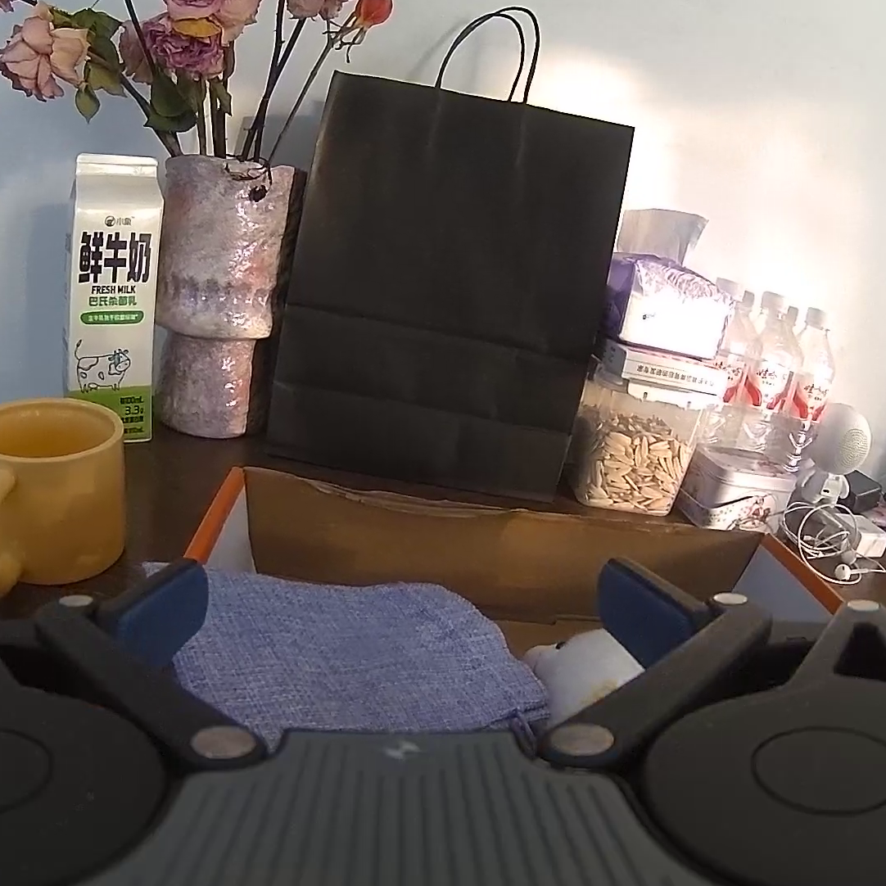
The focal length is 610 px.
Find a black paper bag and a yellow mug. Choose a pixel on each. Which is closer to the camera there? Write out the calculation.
Black paper bag: at (459, 223), depth ≈ 46.6 cm
Yellow mug: at (41, 508), depth ≈ 26.4 cm
Depths: 26.4 < 46.6
Closer to the camera: yellow mug
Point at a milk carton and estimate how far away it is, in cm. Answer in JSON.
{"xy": [119, 196], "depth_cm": 41.0}
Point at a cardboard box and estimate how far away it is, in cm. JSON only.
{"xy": [528, 567], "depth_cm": 33.2}
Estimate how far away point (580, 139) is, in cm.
43.7
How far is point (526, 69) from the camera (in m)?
0.515
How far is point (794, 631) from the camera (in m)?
0.081
